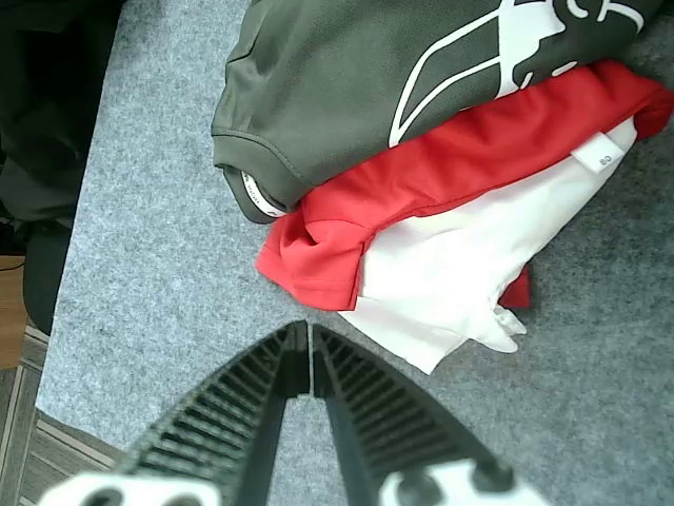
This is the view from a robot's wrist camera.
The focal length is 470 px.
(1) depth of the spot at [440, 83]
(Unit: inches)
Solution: The camera sees the spot at [440, 83] at a depth of 8.4 in.
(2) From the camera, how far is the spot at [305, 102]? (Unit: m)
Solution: The spot at [305, 102] lies at roughly 0.241 m from the camera.
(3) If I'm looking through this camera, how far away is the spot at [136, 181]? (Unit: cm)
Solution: The camera sees the spot at [136, 181] at a depth of 36.8 cm.
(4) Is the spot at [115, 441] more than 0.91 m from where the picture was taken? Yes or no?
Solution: no
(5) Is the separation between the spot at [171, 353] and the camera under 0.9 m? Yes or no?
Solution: yes
